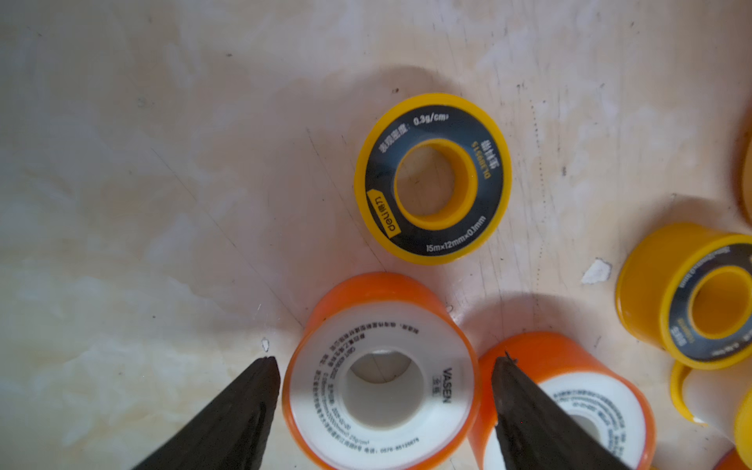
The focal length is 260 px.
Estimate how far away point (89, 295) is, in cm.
10.5
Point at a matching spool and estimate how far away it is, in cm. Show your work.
Location: (685, 278)
Edges: (683, 223), (683, 363)
Size in pixels = 363 − 223 = 140 px
Real size ≈ 5.3 cm
Depth = focal length × real size / size in pixels = 260 × 5.3 / 140 = 9.8 cm
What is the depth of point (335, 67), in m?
0.10
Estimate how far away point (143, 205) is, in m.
0.10
